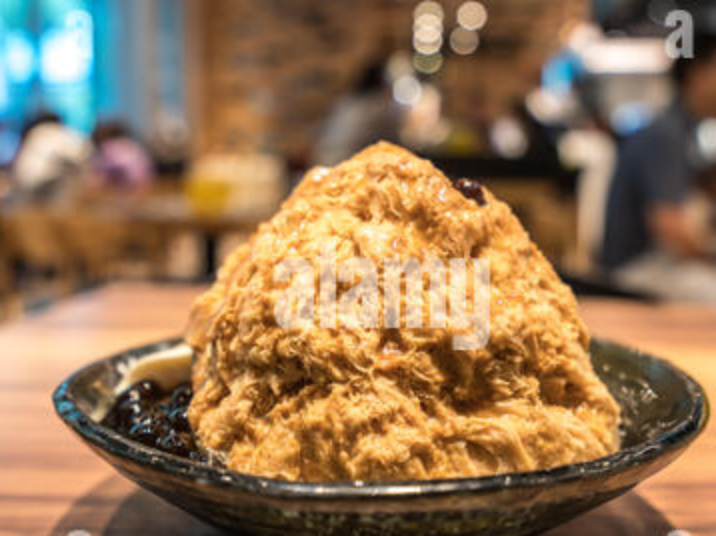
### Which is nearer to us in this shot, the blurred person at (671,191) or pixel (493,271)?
pixel (493,271)

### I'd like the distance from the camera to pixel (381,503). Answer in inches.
35.3 in

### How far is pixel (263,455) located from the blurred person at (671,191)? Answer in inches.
112.1 in

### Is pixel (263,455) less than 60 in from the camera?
yes

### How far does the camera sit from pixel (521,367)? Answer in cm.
108.5 cm

